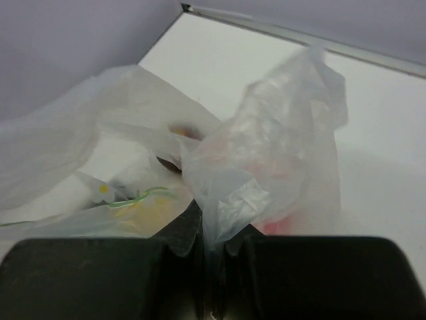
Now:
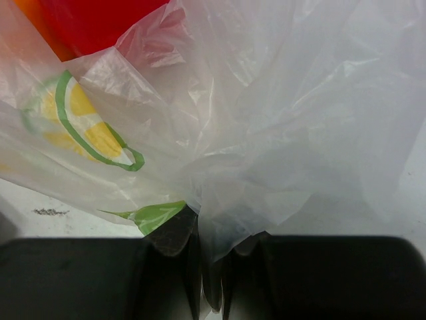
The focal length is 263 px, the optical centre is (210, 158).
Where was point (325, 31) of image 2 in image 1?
[380, 220]
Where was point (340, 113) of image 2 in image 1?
hidden
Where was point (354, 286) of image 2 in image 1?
on the gripper
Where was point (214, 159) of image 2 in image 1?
hidden
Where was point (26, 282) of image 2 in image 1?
on the gripper
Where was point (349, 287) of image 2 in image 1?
on the gripper
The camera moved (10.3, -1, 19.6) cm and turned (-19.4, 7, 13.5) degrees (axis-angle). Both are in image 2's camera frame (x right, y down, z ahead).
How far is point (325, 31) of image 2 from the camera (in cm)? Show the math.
In image 1: (380, 220)
Lens distortion: small
Without the rotation = (380, 220) rotated by (19.4, -7, -13.5) degrees = (337, 94)
Parallax in y = 94 - 31 = 63 px
Pixels from centre = 94 - 158 = -64 px
Depth = (focal length * move down - pixels from centre * move ahead) / parallax = (263 * (-1) - (-64) * 19.6) / 63 = (-263 - (-1254.4)) / 63 = 991.4 / 63 = 15.7 cm
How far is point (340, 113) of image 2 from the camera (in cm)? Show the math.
In image 1: hidden, so can't triangulate
Depth by eye ~ 15.4 cm
